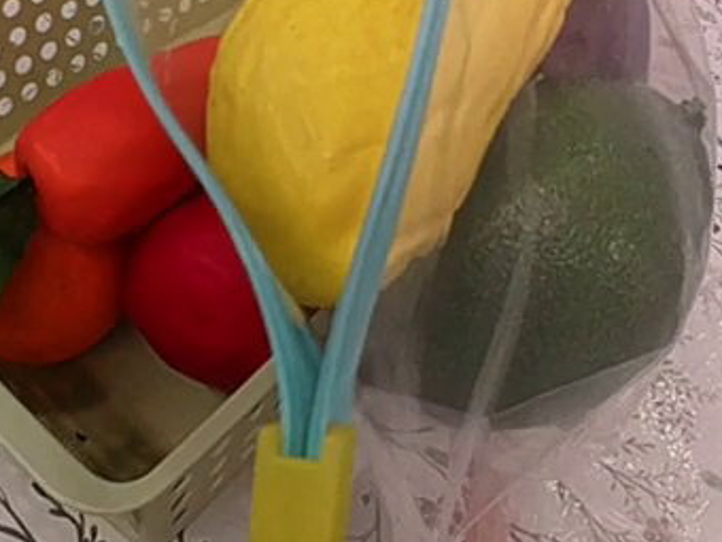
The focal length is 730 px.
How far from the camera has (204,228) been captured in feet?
0.67

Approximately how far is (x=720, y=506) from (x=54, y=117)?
0.28 meters

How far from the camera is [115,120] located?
0.18 metres

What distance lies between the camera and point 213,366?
21.2cm

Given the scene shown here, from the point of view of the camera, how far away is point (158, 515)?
18.1 cm

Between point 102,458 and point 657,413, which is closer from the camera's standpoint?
point 102,458

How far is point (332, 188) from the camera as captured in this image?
0.10 meters

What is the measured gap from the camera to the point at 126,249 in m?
0.21

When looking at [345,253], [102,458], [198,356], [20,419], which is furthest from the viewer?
[102,458]

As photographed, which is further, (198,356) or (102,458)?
(102,458)

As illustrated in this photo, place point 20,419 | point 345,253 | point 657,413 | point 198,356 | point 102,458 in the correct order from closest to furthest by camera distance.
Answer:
point 345,253 < point 20,419 < point 198,356 < point 102,458 < point 657,413

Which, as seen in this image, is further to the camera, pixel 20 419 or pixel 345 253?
pixel 20 419

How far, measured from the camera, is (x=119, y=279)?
0.713 feet

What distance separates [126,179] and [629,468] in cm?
21.3

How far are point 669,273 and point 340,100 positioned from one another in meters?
0.07

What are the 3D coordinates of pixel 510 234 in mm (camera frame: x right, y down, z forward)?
(26, -6, 125)

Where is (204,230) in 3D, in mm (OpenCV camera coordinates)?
(-45, -11, 204)

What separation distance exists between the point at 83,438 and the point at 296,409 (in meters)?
0.18

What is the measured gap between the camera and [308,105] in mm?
100

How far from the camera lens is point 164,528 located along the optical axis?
0.20m

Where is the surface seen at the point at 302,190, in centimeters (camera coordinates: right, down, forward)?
(-0.8, -1.2, 10.3)

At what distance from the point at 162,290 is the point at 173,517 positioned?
6.7 cm

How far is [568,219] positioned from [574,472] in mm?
169
